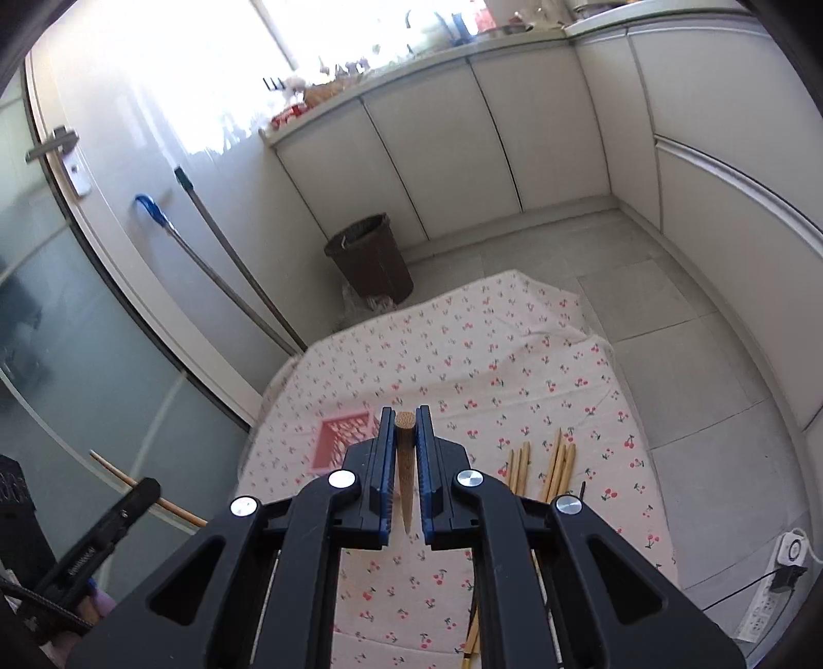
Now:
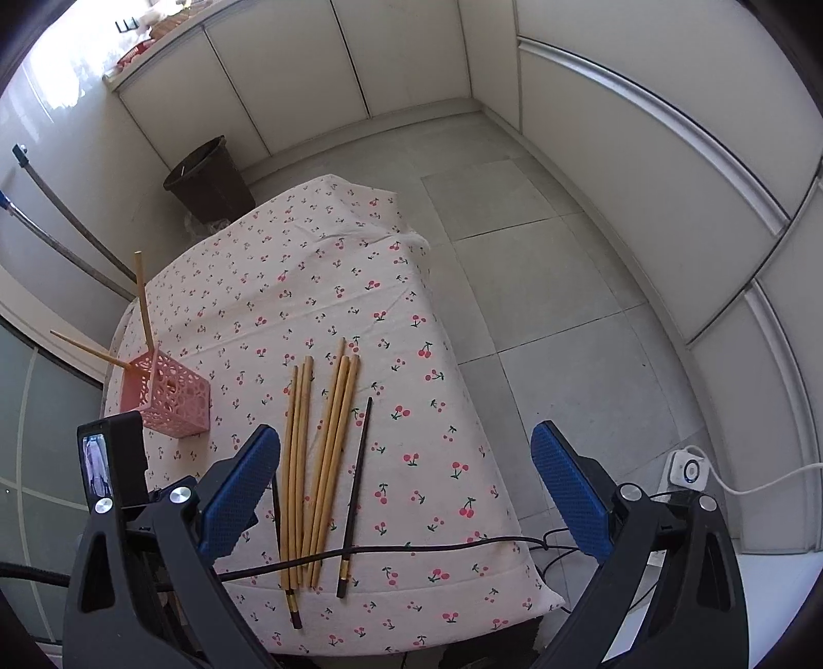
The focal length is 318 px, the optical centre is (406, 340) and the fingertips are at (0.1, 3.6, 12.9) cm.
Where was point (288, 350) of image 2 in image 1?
[503, 434]
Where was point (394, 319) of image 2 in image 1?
[603, 414]
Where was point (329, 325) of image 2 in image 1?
[544, 415]
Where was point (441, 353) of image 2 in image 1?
[641, 445]
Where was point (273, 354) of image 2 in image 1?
[487, 436]
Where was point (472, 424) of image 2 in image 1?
[661, 503]
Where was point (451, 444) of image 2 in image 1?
[648, 519]
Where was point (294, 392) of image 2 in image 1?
[511, 474]
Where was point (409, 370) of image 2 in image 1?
[617, 458]
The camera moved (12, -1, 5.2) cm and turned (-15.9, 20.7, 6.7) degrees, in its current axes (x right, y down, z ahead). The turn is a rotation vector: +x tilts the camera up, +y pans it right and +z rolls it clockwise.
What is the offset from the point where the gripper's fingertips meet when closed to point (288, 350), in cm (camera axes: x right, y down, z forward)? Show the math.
In image 1: (503, 434)
Lens distortion: too large to triangulate
Depth by eye ≈ 34.7 cm
Right of the camera ≈ -13.5 cm
Down from the camera ≈ 1.2 cm
From the fingertips = (right, down, depth) − fingertips = (-13.5, 1.2, 34.7) − (0.1, 3.6, 12.9) = (-13.6, -2.4, 21.8) cm
Between the fingers? no
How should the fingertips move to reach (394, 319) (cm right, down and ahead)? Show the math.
In image 1: (603, 414)
Lens distortion: too large to triangulate
Depth by eye ≈ 33.5 cm
Right of the camera = (x − centre x) × depth / focal length = (394 − 406) × 33.5 / 318 = -1.3 cm
Down from the camera = (y − centre y) × depth / focal length = (319 − 340) × 33.5 / 318 = -2.2 cm
From the fingertips = (right, down, depth) − fingertips = (-1.3, -2.2, 33.5) − (0.1, 3.6, 12.9) = (-1.4, -5.8, 20.6) cm
Between the fingers? no
